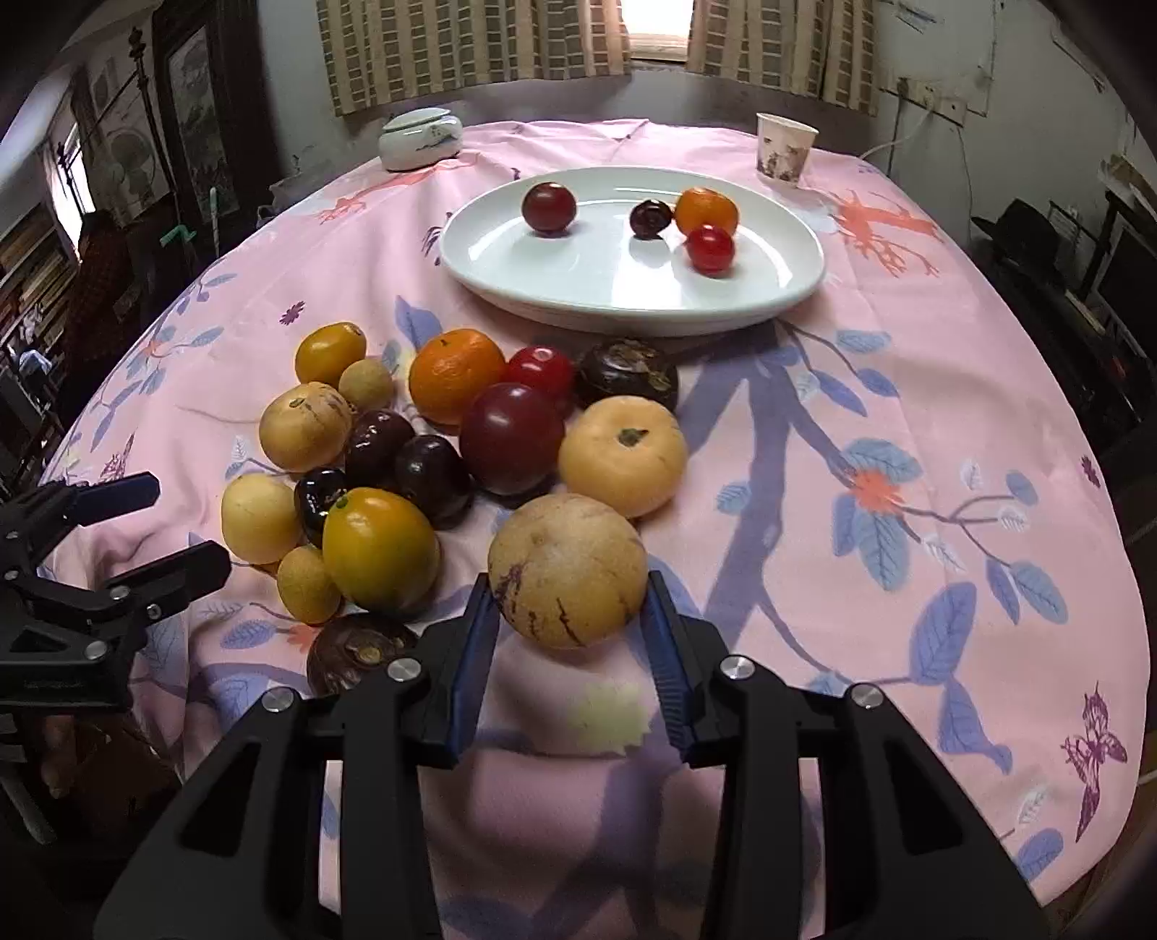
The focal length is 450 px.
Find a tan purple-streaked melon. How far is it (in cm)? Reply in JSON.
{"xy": [568, 570], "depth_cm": 9.8}
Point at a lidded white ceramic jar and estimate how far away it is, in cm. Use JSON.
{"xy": [421, 138], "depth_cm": 48.7}
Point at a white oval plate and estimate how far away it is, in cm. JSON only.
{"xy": [615, 290], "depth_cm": 24.7}
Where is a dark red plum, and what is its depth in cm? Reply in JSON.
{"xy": [512, 438], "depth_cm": 15.2}
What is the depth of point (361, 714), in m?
0.061
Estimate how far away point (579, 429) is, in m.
0.156
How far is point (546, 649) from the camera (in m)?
0.134
